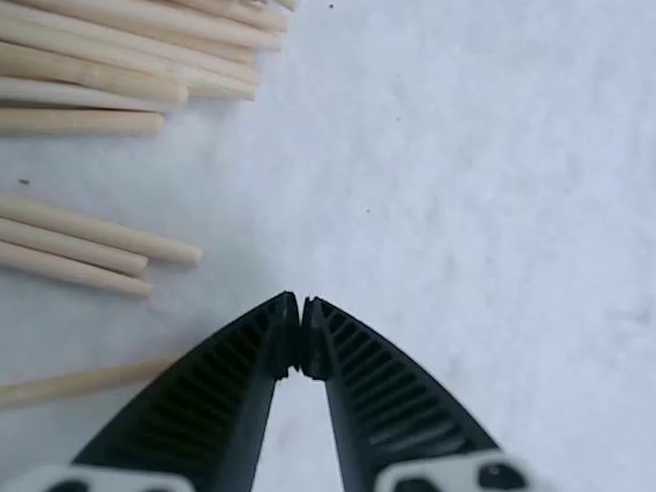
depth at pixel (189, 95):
6.3 in
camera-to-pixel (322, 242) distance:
6.6 in
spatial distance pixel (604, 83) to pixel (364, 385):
6.4 in
